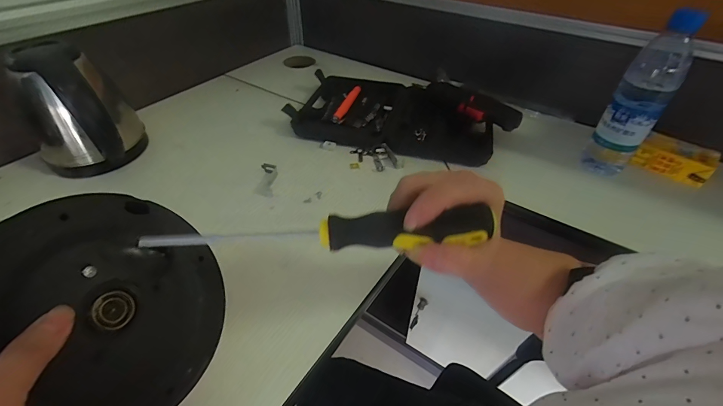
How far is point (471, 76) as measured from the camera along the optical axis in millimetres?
723

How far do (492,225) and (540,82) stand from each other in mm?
497

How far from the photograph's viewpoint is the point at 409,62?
0.800 metres

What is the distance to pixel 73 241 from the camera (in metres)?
0.210

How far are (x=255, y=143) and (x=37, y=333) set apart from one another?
44.3 cm

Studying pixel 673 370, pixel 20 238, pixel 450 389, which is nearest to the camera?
pixel 20 238

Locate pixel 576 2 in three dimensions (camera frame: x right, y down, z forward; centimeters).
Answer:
(29.2, -27.3, 46.5)

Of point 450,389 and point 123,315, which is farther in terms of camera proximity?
point 450,389

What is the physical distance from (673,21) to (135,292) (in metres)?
0.615

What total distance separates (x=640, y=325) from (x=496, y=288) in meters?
0.128

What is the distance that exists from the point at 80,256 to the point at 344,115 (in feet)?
1.560

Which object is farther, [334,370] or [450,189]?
[334,370]

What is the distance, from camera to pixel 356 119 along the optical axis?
2.061 ft

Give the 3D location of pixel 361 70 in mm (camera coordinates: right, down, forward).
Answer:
(1, -313, 809)

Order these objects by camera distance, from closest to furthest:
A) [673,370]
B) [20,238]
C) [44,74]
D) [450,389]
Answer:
[20,238], [673,370], [44,74], [450,389]

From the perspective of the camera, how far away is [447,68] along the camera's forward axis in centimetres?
72.8

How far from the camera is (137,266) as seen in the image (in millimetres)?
238

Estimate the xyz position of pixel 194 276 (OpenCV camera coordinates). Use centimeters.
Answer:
(-13.0, 5.7, 26.6)

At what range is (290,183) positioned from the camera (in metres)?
0.513

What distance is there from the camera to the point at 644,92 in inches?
17.14

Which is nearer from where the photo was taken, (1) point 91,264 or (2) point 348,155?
(1) point 91,264

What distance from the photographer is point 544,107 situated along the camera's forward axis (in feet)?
2.117

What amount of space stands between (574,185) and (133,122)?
0.723m
